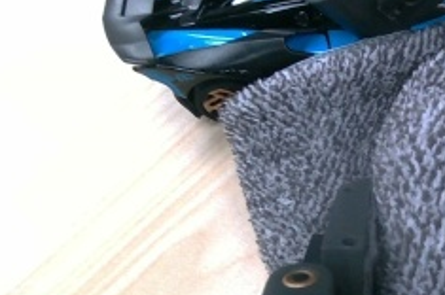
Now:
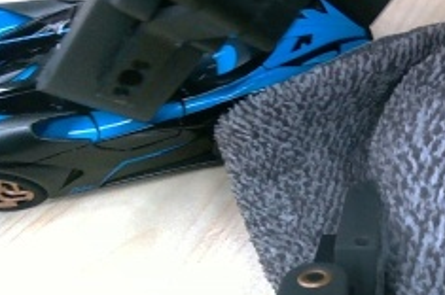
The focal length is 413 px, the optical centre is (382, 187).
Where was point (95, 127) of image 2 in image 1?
[327, 44]
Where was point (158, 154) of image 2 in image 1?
hidden
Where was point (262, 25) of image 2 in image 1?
moved
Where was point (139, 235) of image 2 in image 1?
hidden
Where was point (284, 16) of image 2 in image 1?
moved
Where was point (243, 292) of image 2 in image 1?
out of view
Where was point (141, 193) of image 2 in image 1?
hidden
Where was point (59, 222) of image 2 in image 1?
hidden
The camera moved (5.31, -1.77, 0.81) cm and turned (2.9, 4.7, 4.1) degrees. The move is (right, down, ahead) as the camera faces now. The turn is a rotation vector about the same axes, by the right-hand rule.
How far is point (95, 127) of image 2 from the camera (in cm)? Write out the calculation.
Match in image 1: (327, 44)
Lens distortion: small
Corrected for the turn = (327, 44) rotated by (-2.9, -4.7, -4.1) degrees = (284, 71)
Shift in x = 284 - 95 = 189 px
Pixels from centre = 284 - 382 = -98 px
Depth = (focal length * move right - pixels from centre * move ahead) / shift = (413 * 5.31 - (-98) * 0.81) / 189 = (2193.03 - (-79.38)) / 189 = 2272.41 / 189 = 12.0 cm
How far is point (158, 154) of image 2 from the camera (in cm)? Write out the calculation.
Match in image 1: hidden, so can't triangulate
Estimated depth ≈ 12.6 cm
